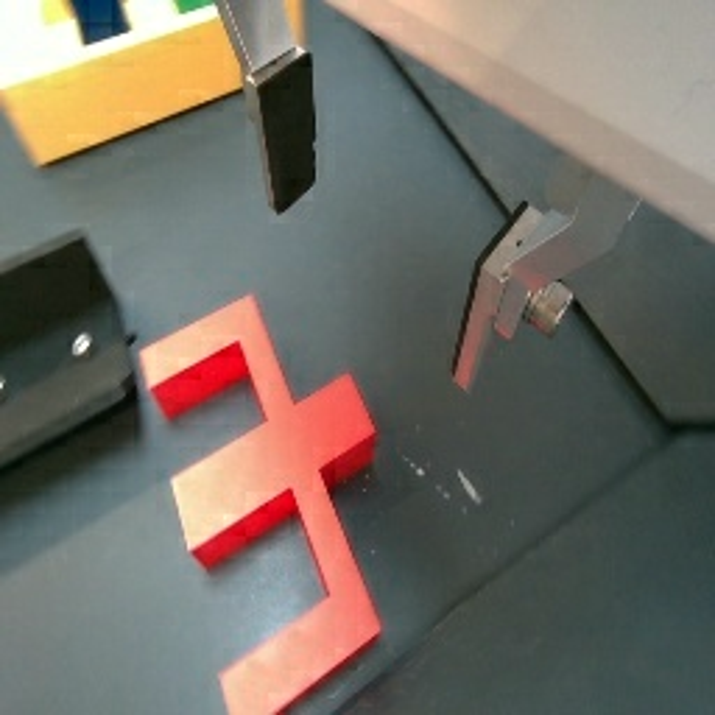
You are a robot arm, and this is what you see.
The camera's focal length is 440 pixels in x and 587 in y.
<question>ok so the surface at (370, 543) and the surface at (342, 657), which one is further away from the camera in this shot</question>
<answer>The surface at (370, 543)</answer>
<question>ok so the surface at (713, 384) and the surface at (294, 680), which one is further away from the camera in this shot</question>
<answer>The surface at (713, 384)</answer>
<question>ok so the surface at (476, 386) and the surface at (635, 640), which one is further away from the camera in this shot</question>
<answer>The surface at (476, 386)</answer>
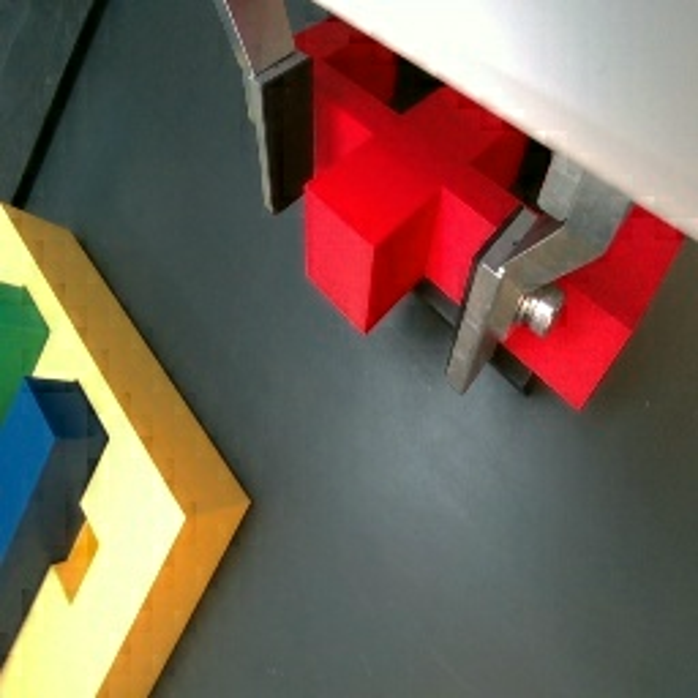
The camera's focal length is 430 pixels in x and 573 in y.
<question>ok so the surface at (115, 464) and the surface at (614, 224), which one is further away from the camera in this shot</question>
<answer>The surface at (115, 464)</answer>
<question>ok so the surface at (593, 265) and the surface at (121, 669), which one is further away from the camera in this shot</question>
<answer>The surface at (121, 669)</answer>
<question>ok so the surface at (99, 58) and the surface at (271, 336), which one is further away from the camera in this shot</question>
<answer>The surface at (99, 58)</answer>
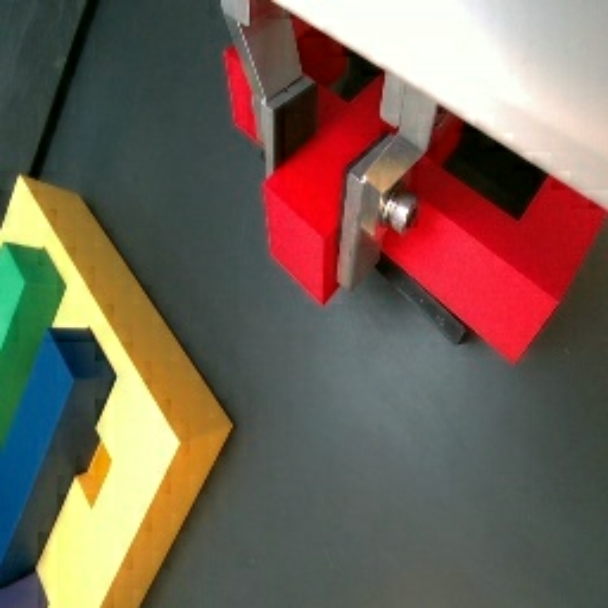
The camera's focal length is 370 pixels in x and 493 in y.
<question>ok so the surface at (233, 157) and the surface at (526, 317), which one is further away from the camera in this shot</question>
<answer>The surface at (233, 157)</answer>
<question>ok so the surface at (127, 466) and the surface at (347, 250), which one is further away from the camera in this shot</question>
<answer>The surface at (127, 466)</answer>
